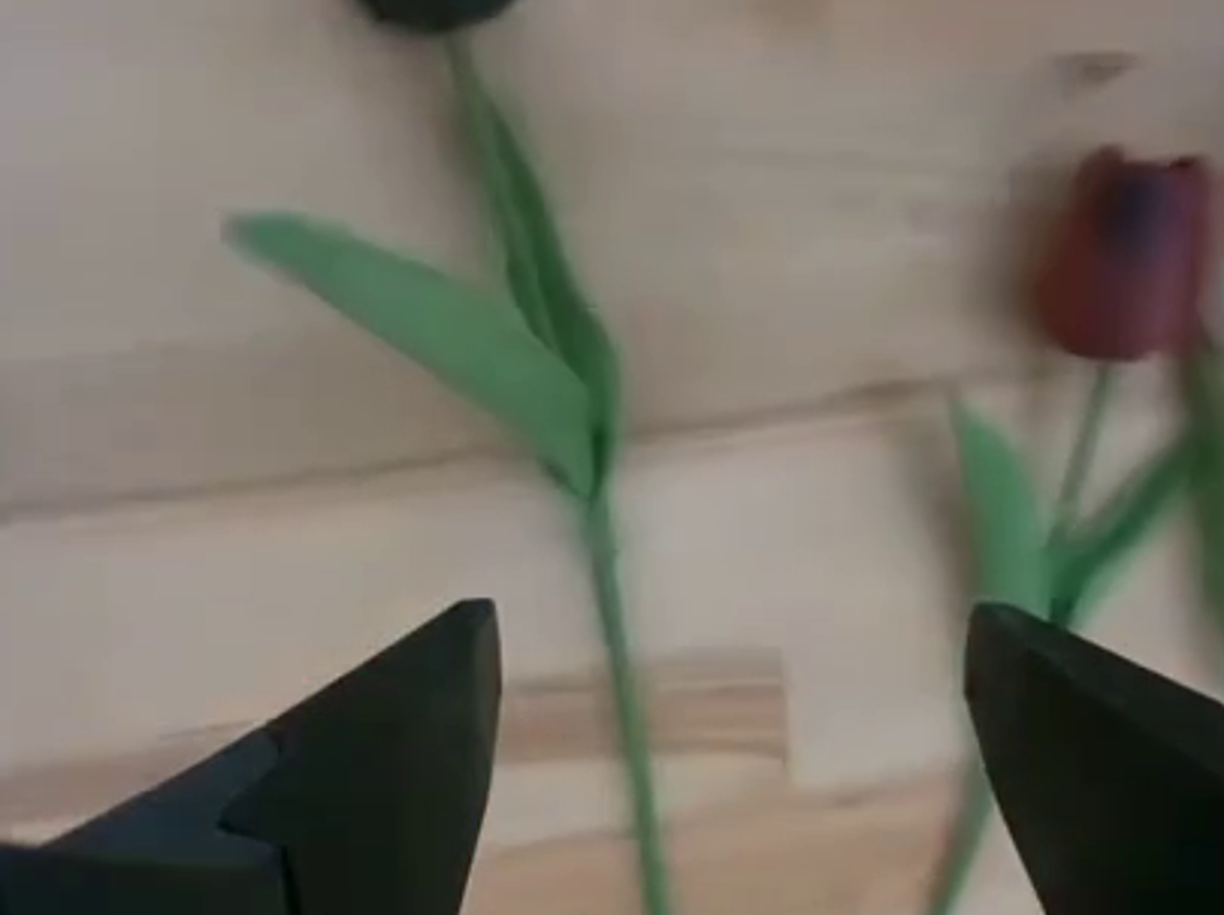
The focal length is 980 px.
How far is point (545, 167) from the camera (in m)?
0.21
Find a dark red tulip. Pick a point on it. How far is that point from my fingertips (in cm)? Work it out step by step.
Where the fingertips would meet: pixel (740, 645), depth ≈ 11.0 cm
Dark red tulip: pixel (1119, 282), depth ≈ 21.8 cm
Ahead = object depth − fingertip depth = 21.8 − 11.0 = 10.8 cm
Right of the fingertips ≈ 9.5 cm
Down from the fingertips ≈ -6.2 cm
Distance = √(ahead² + right² + down²) = √(10.8² + 9.5² + (-6.2)²) = 15.7 cm
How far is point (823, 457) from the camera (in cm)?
24.0
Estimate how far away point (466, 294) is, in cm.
21.1
